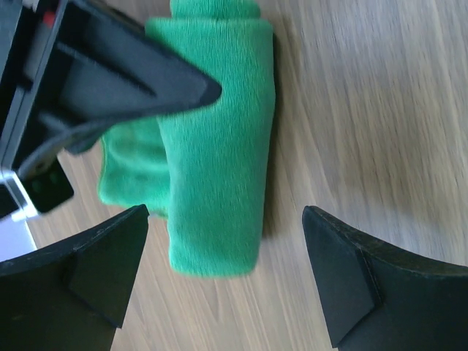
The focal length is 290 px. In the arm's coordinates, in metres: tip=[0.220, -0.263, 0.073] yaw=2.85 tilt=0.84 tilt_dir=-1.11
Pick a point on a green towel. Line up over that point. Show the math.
Green towel: pixel (192, 164)
Where the gripper would land: (256, 194)
Offset right in the picture: about -0.030 m
Offset up in the picture: about 0.018 m
Picture right, in the arm's axes = (cos(yaw), sin(yaw)) = (cos(2.85), sin(2.85)) = (-0.958, 0.287)
Picture up, in the arm's axes = (-sin(yaw), cos(yaw)) = (-0.287, -0.958)
Move = offset right * picture right + offset up * picture up = -0.030 * (-0.958, 0.287) + 0.018 * (-0.287, -0.958) = (0.024, -0.026) m
Target = tip + move = (0.220, -0.263) + (0.024, -0.026) = (0.244, -0.289) m
Distance to move = sqrt(0.024^2 + (-0.026)^2) = 0.035 m
Lined up already (within 0.02 m)? 0.035 >= 0.02, so no
